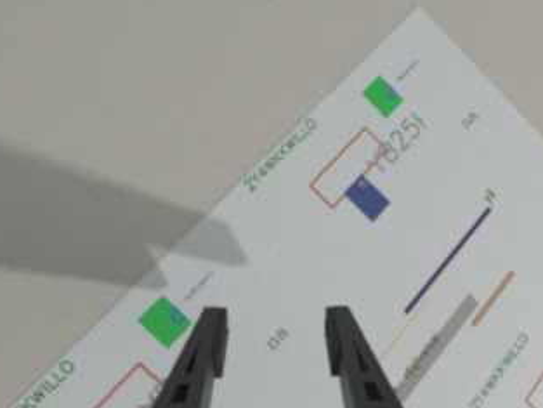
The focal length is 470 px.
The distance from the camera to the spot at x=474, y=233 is 168 millimetres.
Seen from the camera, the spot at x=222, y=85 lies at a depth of 160 millimetres.
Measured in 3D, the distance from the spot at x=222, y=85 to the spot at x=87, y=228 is 63 millimetres.
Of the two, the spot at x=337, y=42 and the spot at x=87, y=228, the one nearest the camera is the spot at x=87, y=228.
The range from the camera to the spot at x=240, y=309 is 146 millimetres.
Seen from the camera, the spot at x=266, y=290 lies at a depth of 149 millimetres.
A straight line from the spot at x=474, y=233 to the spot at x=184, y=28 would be 123 millimetres long.
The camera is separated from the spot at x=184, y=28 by 161 millimetres.
